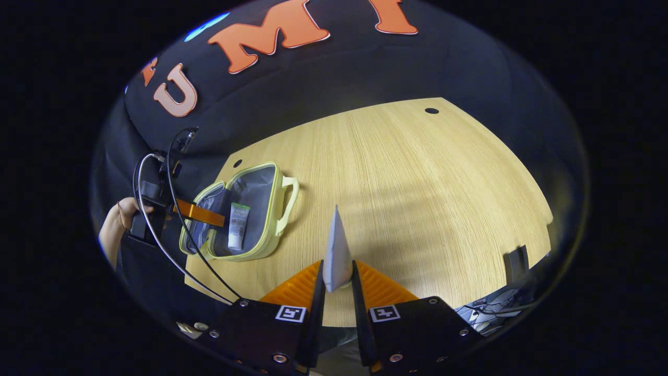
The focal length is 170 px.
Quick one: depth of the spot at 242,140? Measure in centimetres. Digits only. 68.4
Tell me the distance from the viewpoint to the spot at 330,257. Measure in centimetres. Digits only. 10.8
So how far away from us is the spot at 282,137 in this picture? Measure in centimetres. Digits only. 67.2
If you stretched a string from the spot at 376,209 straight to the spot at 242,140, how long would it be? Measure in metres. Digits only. 0.707
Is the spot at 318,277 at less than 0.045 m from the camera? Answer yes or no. no
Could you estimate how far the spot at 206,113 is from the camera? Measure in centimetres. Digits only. 48.1
